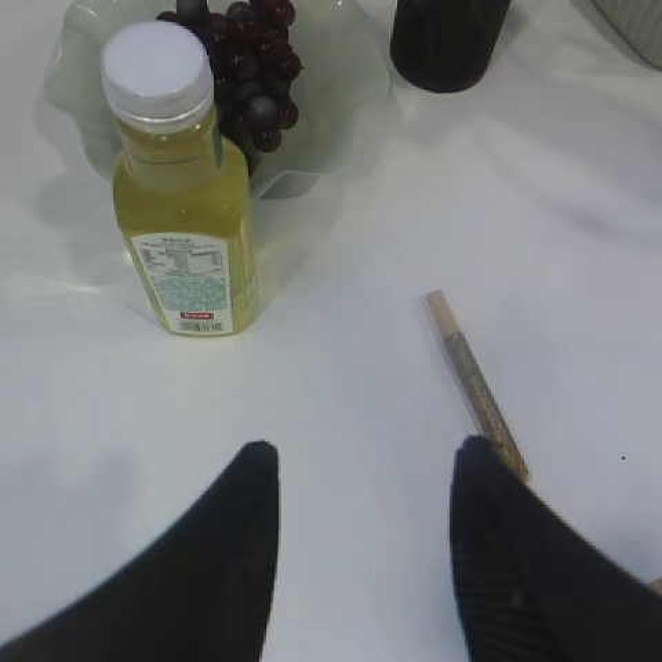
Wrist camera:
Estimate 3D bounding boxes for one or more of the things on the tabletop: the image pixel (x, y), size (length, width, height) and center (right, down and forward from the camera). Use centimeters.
yellow juice bottle: [182, 208]; [5.8, 4.8, 20.3]; [-6.9, -5.4, 34.2] cm

